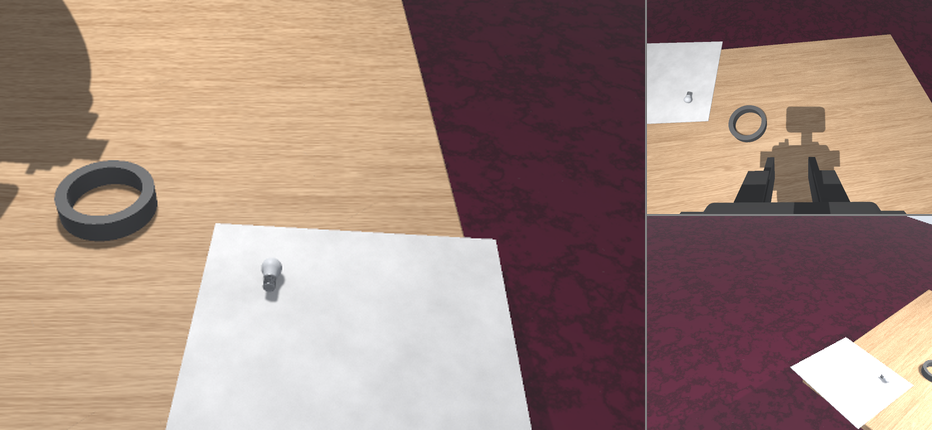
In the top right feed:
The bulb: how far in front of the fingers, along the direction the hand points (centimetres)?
31.3

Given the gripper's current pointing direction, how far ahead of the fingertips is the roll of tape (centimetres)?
29.7

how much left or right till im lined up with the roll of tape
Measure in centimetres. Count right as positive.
-13.8

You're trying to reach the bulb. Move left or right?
left

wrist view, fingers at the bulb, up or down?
up

